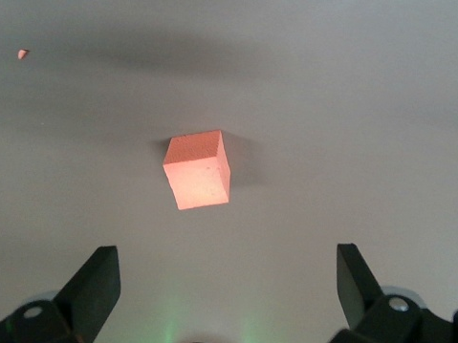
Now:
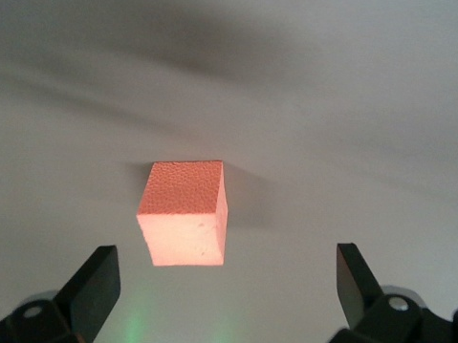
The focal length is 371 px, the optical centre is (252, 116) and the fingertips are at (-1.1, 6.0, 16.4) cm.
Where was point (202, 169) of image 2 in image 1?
[206, 136]
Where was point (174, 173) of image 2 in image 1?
[186, 140]
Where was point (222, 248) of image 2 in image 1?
[226, 189]
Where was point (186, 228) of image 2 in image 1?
[198, 172]
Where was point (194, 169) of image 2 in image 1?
[200, 136]
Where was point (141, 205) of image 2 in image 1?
[165, 160]
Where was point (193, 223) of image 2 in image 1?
[202, 167]
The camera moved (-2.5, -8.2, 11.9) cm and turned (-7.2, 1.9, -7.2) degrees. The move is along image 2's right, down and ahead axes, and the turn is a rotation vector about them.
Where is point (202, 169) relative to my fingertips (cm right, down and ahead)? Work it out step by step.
Same point in image 1: (206, 136)
Lens distortion: small
Without the rotation = (206, 136) rotated by (7.2, -1.9, 7.2) degrees = (194, 83)
Shift in y = 83 - 169 = -86 px
Pixels from centre = 83 - 116 = -33 px
Depth = (focal length * move down - pixels from centre * move ahead) / shift = (371 * (-8.2) - (-33) * 11.9) / (-86) = (-3042.2 - (-392.7)) / (-86) = -2649.5 / (-86) = 30.8 cm
Right of the camera = (x - centre x) * depth / focal length = (202 - 252) * 30.8 / 371 = -4.2 cm
Down from the camera = (y - centre y) * depth / focal length = (169 - 116) * 30.8 / 371 = 4.4 cm
Offset = (right, down, depth) - fingertips = (-4.2, 4.4, 30.8) - (-1.1, 6.0, 16.4) = (-3.1, -1.6, 14.4) cm
Is that point where the fingertips would close? no
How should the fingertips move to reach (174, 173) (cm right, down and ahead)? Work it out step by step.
Same point in image 1: (186, 140)
Lens distortion: small
Without the rotation = (186, 140) rotated by (7.2, -1.9, 7.2) degrees = (174, 84)
Shift in y = 84 - 173 = -89 px
Pixels from centre = 84 - 116 = -32 px
Depth = (focal length * move down - pixels from centre * move ahead) / shift = (371 * (-8.2) - (-32) * 11.9) / (-89) = (-3042.2 - (-380.8)) / (-89) = -2661.4 / (-89) = 29.9 cm
Right of the camera = (x - centre x) * depth / focal length = (174 - 252) * 29.9 / 371 = -6.3 cm
Down from the camera = (y - centre y) * depth / focal length = (173 - 116) * 29.9 / 371 = 4.6 cm
Offset = (right, down, depth) - fingertips = (-6.3, 4.6, 29.9) - (-1.1, 6.0, 16.4) = (-5.2, -1.4, 13.5) cm
Is that point where the fingertips would close? no
